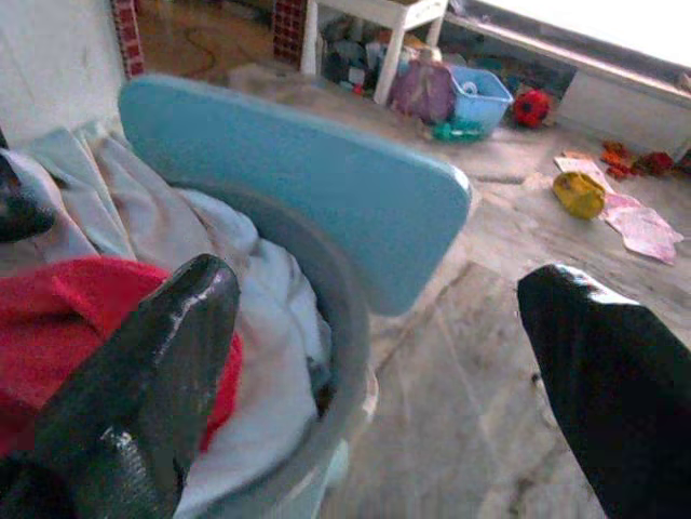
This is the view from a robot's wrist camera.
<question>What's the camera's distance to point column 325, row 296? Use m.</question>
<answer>approximately 0.363 metres</answer>
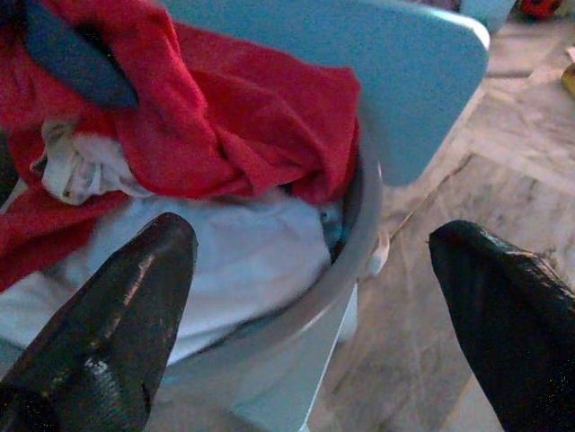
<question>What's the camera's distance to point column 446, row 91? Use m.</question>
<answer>approximately 0.338 metres</answer>
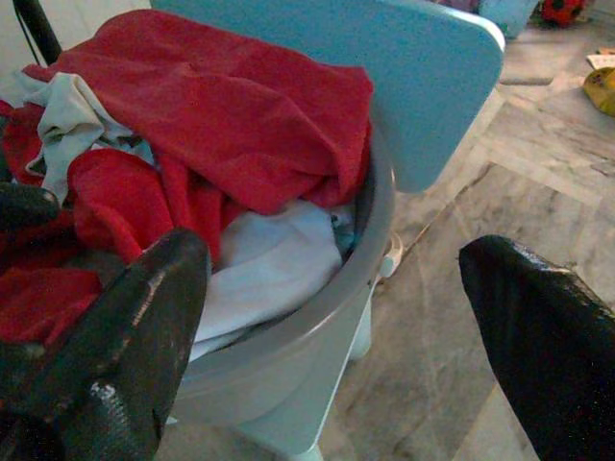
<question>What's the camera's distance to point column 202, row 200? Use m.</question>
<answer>approximately 0.234 metres</answer>
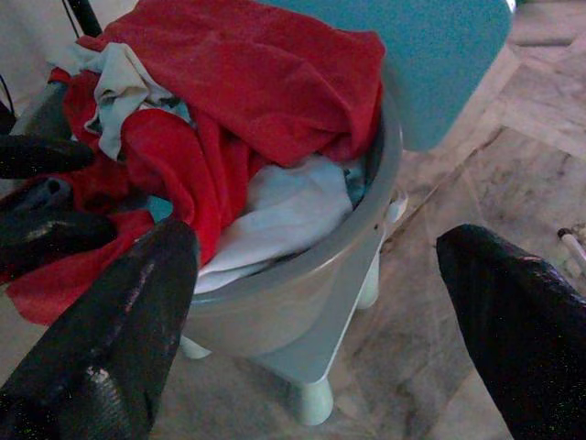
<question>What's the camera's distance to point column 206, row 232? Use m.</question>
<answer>approximately 0.207 metres</answer>
